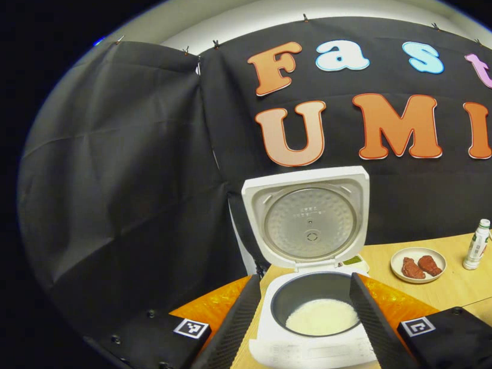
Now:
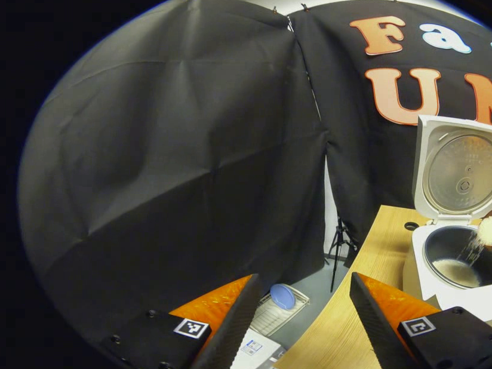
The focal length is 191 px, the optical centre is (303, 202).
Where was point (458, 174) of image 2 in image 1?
[299, 228]
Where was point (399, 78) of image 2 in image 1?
[285, 117]
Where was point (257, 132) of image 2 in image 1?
[151, 196]
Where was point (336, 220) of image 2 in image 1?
[253, 262]
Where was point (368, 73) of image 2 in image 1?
[257, 117]
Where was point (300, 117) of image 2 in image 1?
[196, 172]
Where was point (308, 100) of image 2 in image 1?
[204, 152]
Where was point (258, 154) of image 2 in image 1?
[155, 215]
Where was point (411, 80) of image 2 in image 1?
[296, 118]
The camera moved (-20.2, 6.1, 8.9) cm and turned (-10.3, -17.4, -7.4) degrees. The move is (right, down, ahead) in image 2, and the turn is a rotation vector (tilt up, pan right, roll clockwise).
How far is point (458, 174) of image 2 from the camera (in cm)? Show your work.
Same point in image 1: (299, 228)
Lens distortion: too large to triangulate
Estimated depth ≈ 28.1 cm
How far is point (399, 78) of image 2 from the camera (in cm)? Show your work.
Same point in image 1: (285, 117)
Lens distortion: too large to triangulate
Estimated depth ≈ 56.4 cm
